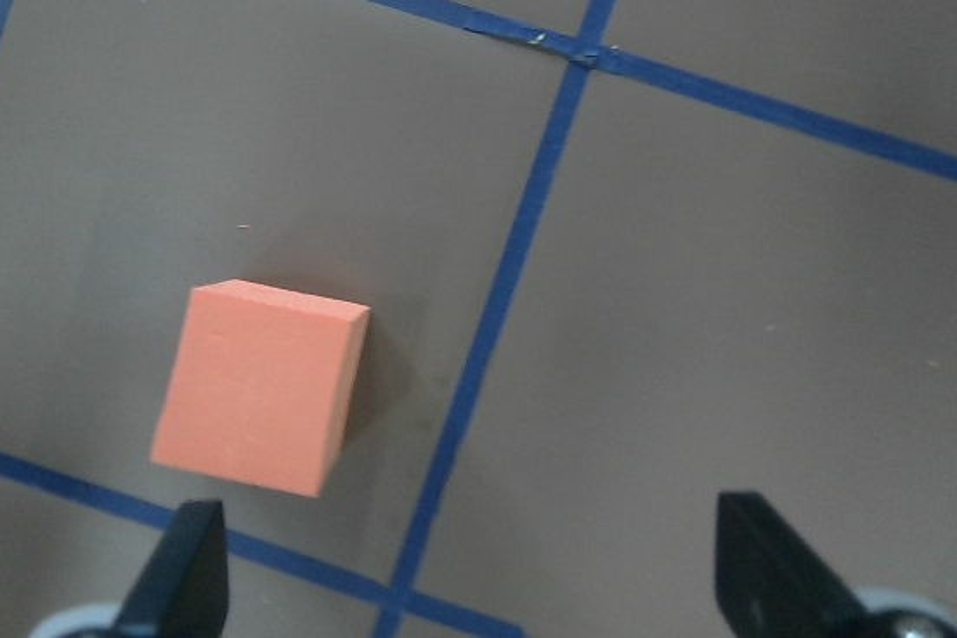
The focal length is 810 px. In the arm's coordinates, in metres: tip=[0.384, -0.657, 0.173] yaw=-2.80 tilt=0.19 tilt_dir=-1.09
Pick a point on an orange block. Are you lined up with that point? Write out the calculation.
Orange block: at (269, 356)
Where the gripper would land: (452, 400)
Error right in the picture ≈ -0.062 m
Error up in the picture ≈ 0.024 m
Picture right, in the arm's axes = (cos(yaw), sin(yaw)) = (cos(-2.80), sin(-2.80)) = (-0.942, -0.335)
Picture up, in the arm's axes = (-sin(yaw), cos(yaw)) = (0.335, -0.942)
Move = error right · picture right + error up · picture up = -0.062 · (-0.942, -0.335) + 0.024 · (0.335, -0.942) = (0.066, -0.002) m
New position = tip + move = (0.384, -0.657) + (0.066, -0.002) = (0.450, -0.659) m
Length of the move = √(0.066² + (-0.002)²) = 0.066 m
Lined up (within 0.02 m)? 0.066 ≥ 0.02, so no
